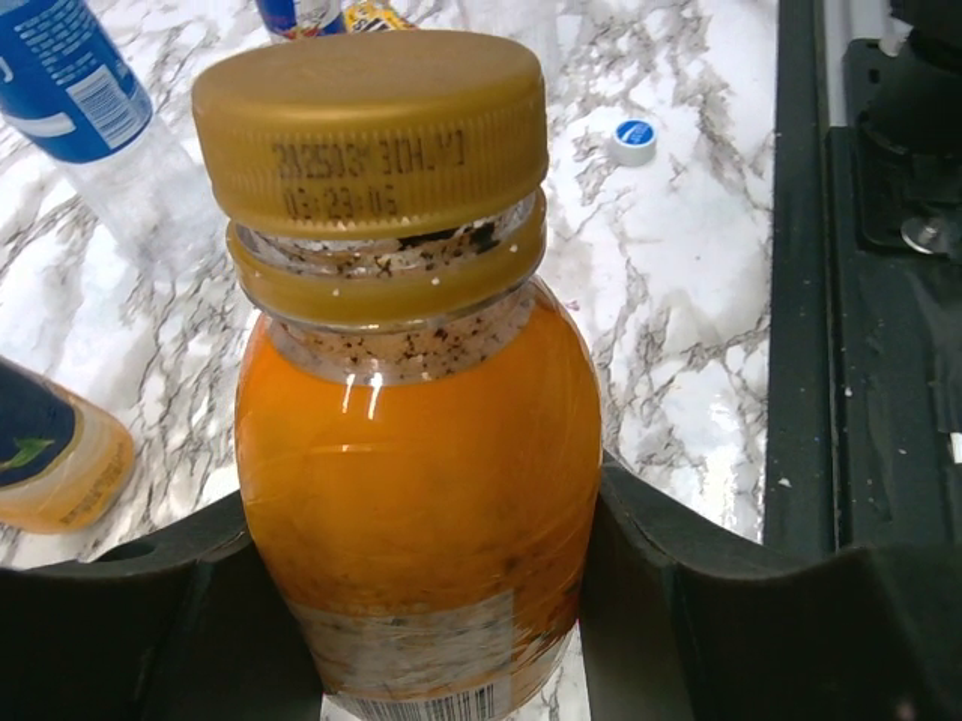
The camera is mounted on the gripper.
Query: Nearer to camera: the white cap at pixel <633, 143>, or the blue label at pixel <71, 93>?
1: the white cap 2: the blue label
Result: 2
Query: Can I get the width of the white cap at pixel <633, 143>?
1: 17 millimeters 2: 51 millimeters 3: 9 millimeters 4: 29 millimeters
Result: 4
